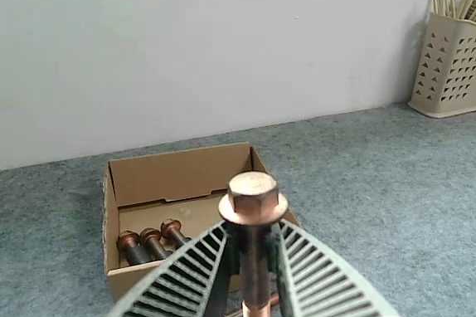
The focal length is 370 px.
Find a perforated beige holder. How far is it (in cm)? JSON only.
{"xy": [460, 56], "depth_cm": 58.5}
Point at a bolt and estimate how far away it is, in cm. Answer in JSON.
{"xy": [255, 268], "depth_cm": 12.4}
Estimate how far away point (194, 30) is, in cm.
46.6
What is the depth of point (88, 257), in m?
0.339
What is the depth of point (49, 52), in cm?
41.0
